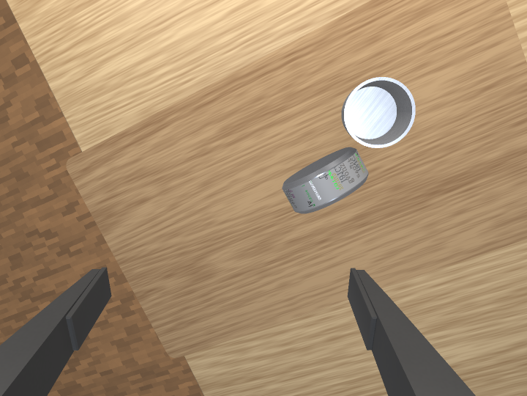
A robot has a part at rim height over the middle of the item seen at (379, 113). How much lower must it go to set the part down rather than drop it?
6.1 cm
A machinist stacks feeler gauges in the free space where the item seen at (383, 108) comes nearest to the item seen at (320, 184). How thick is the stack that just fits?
0.7 cm
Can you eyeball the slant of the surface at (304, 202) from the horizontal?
34 deg
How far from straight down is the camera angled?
15 deg
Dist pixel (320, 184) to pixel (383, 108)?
12.4 cm
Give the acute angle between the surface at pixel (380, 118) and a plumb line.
90 deg
